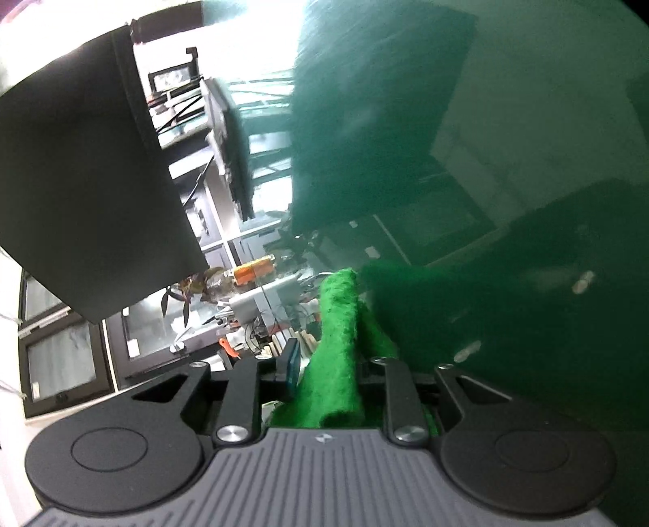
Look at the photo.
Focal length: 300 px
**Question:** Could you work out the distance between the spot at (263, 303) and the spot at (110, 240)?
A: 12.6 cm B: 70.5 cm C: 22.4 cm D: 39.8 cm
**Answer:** D

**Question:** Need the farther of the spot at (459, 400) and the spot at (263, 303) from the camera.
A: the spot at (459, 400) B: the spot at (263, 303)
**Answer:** B

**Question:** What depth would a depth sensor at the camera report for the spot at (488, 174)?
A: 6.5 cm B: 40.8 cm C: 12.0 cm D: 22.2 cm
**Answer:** A

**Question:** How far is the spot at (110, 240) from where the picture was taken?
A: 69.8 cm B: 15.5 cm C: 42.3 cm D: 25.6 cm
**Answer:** C

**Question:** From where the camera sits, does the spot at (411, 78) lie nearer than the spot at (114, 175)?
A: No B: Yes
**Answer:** B

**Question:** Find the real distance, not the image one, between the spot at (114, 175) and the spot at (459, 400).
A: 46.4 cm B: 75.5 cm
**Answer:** A

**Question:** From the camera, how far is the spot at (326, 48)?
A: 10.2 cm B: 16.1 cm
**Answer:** A

